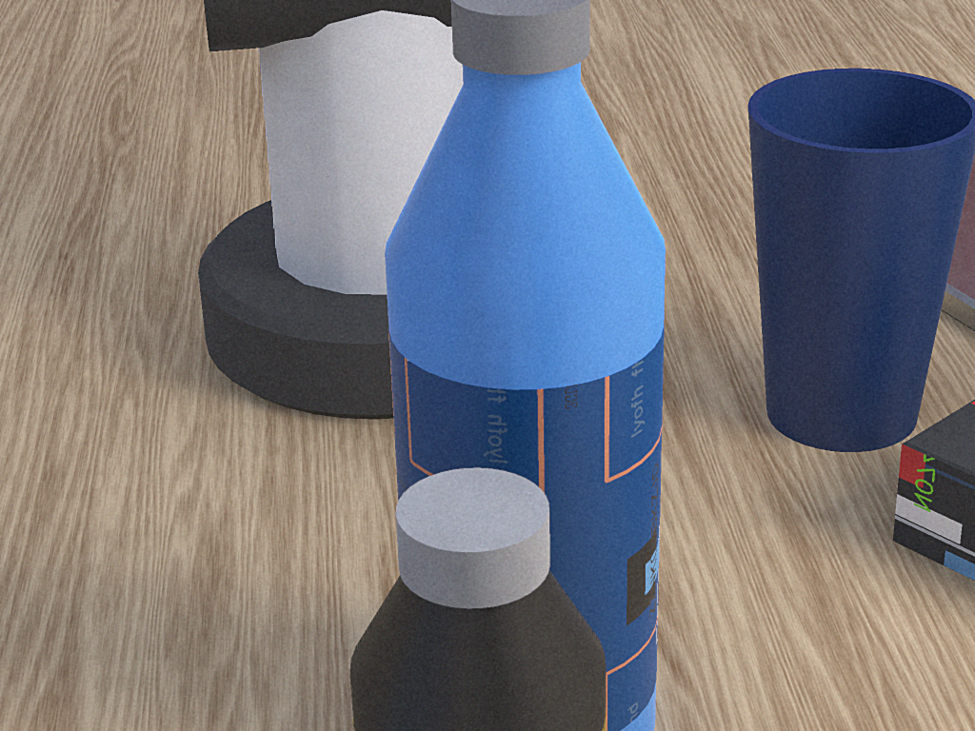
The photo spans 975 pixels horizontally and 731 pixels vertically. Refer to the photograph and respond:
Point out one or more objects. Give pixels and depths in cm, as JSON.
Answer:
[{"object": "bottle", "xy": [540, 321], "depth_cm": 41.8}]

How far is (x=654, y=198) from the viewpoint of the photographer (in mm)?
804

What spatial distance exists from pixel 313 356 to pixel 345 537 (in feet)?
0.249

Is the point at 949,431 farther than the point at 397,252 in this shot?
Yes

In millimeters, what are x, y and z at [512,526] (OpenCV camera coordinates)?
(5, 31, 370)

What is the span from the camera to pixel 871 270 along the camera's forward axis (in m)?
0.585

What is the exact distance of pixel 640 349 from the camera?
0.435 meters

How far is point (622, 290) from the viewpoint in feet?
1.387

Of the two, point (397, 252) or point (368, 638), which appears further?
point (397, 252)

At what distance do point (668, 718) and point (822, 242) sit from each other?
159 mm

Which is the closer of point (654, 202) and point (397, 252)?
point (397, 252)

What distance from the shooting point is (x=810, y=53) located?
95.2 cm

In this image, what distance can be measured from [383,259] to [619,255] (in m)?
0.234

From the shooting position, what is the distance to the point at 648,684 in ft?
1.604

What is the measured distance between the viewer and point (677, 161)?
838mm

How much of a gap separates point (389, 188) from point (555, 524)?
219mm

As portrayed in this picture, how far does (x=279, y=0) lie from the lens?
1.945 feet

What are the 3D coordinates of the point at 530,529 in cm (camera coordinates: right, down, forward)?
(0.8, 3.1, 36.9)
